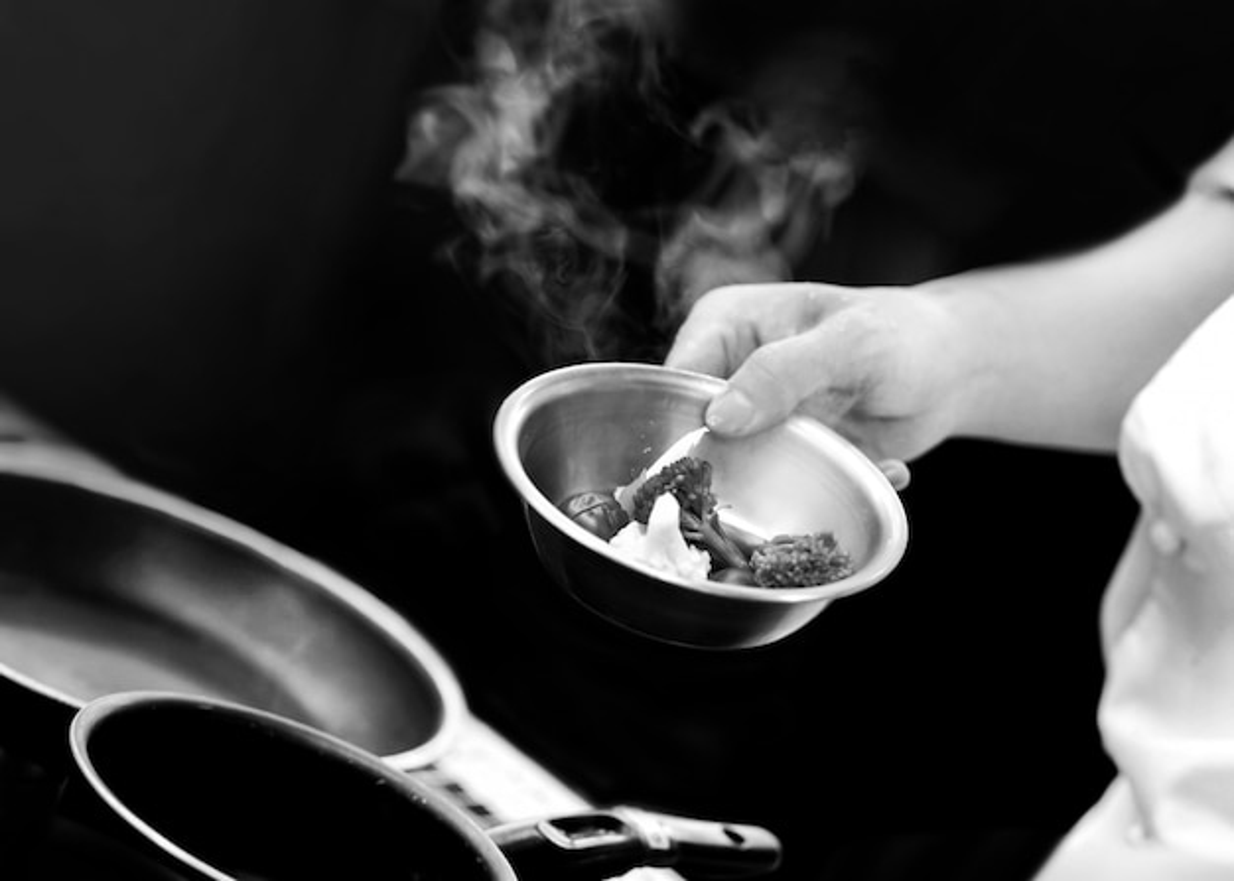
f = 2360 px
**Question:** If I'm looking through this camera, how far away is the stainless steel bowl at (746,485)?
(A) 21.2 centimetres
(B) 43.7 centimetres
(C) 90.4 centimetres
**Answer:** (C)

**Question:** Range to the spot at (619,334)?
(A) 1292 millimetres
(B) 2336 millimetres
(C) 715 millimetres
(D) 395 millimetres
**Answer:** (A)

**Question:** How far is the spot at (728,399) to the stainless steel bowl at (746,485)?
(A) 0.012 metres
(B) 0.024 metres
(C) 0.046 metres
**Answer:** (C)

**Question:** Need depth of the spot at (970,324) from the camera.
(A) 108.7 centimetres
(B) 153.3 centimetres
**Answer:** (A)

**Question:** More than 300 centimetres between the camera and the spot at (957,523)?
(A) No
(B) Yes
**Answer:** (A)

